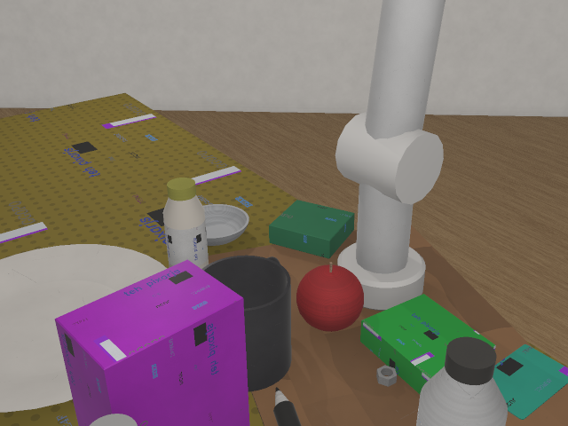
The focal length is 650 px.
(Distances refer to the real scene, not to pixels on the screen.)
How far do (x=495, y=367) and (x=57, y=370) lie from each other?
39.8 centimetres

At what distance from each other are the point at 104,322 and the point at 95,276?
312mm

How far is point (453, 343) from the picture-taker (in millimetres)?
410

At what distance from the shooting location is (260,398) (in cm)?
55.9

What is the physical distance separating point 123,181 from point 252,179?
188 mm

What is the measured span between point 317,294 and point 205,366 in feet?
0.609

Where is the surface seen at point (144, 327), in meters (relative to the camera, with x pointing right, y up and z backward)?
(-0.090, -0.073, -0.417)

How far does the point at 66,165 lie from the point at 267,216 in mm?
357

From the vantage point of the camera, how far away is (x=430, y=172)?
61.8 centimetres

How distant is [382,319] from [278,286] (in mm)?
105

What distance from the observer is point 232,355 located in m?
0.458

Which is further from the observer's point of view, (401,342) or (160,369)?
(401,342)

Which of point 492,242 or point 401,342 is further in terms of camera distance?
point 492,242

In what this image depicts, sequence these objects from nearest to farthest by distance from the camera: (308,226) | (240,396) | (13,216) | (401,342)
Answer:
(240,396) → (401,342) → (308,226) → (13,216)

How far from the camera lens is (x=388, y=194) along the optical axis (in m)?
0.611

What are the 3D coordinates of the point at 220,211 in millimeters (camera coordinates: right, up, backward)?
(-81, 2, -829)

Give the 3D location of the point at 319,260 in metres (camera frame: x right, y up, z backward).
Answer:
(0.042, -0.055, -0.750)

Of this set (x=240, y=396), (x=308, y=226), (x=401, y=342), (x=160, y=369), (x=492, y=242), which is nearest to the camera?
(x=160, y=369)

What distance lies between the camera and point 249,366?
552mm

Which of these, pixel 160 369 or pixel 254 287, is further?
pixel 254 287

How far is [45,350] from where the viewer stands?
2.017 feet

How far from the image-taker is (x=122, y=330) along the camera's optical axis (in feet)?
1.358

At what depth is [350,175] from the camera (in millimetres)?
636
